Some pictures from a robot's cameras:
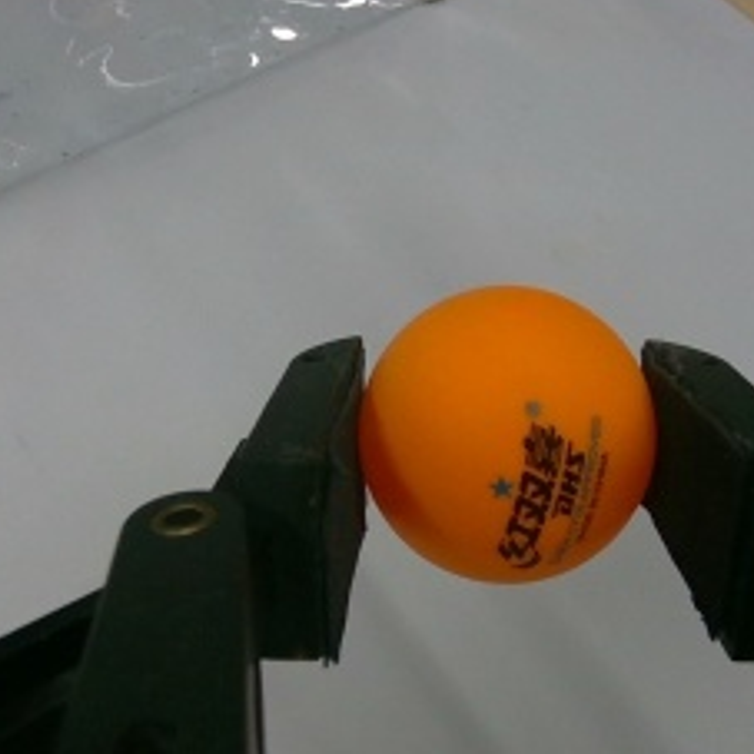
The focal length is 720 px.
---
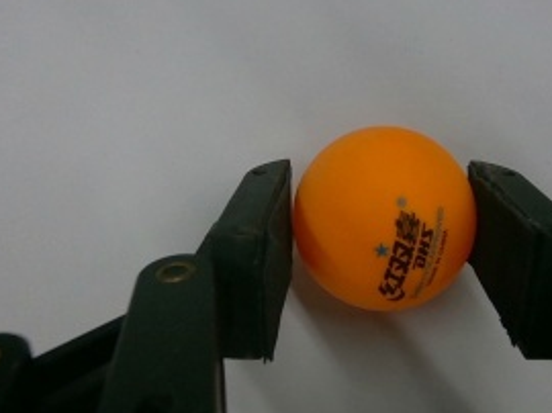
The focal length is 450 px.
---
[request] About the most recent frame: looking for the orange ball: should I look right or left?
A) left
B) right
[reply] B
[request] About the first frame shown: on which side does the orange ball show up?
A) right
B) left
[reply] A
